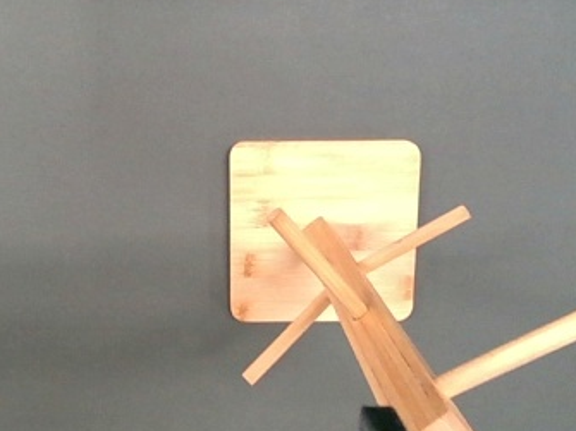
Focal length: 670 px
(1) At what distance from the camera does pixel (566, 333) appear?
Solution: 0.271 m
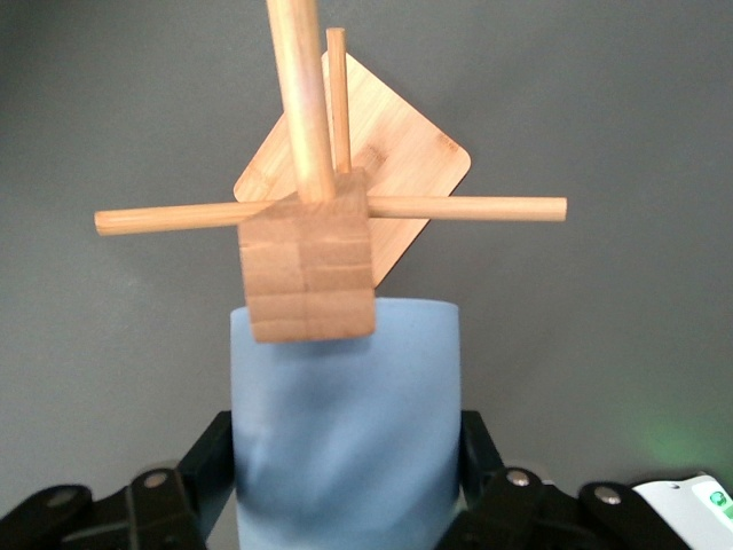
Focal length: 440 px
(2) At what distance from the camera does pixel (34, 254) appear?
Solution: 0.424 m
